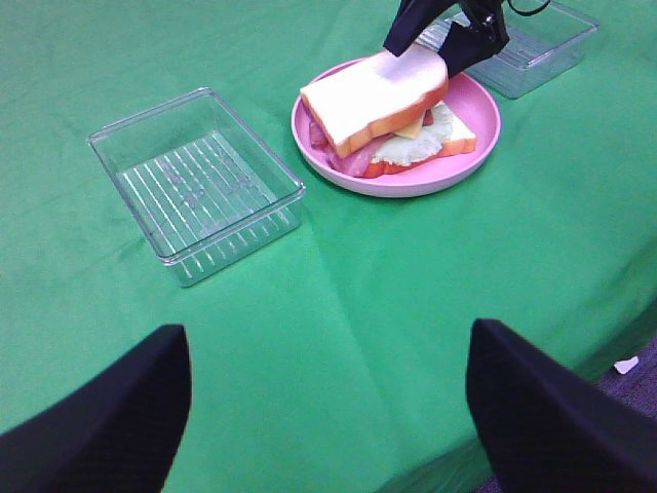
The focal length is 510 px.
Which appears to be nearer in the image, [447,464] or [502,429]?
[502,429]

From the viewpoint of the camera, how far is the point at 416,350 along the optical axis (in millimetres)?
383

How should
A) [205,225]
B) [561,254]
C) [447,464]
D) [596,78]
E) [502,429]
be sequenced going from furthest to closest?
[596,78], [205,225], [561,254], [447,464], [502,429]

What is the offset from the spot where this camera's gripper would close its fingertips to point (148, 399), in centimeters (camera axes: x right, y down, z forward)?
(-3.3, 0.1, -2.6)

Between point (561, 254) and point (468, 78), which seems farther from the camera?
point (468, 78)

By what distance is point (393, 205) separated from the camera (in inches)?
18.81

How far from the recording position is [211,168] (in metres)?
0.522

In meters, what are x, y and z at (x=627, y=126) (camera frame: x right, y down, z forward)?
(0.315, -0.102, 0.536)

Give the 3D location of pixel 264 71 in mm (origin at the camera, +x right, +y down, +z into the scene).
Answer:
(-78, -190, 634)

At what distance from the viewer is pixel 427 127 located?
1.662ft

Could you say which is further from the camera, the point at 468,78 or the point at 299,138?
the point at 468,78

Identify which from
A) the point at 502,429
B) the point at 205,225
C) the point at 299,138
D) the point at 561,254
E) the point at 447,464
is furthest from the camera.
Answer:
the point at 299,138

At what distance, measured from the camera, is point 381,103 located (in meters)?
0.484

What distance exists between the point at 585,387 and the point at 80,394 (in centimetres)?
8.5

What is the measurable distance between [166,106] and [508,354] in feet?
1.590

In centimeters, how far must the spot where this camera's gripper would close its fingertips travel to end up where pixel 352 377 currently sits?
26.4

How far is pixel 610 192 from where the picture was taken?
1.566 feet

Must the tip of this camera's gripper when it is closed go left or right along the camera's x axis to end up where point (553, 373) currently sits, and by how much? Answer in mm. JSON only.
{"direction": "right", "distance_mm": 41}

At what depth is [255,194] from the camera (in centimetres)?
49.3

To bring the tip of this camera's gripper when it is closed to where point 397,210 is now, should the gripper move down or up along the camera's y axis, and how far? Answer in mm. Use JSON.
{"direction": "up", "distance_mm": 45}

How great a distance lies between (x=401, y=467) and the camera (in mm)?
334

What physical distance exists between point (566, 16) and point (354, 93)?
0.304 m

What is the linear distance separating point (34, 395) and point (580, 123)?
0.562 meters

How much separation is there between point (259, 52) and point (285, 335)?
0.413 m

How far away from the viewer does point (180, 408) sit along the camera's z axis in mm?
112

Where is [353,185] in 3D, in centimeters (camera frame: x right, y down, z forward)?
(2.5, -3.6, 46.8)

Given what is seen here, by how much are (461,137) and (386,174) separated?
0.275 feet
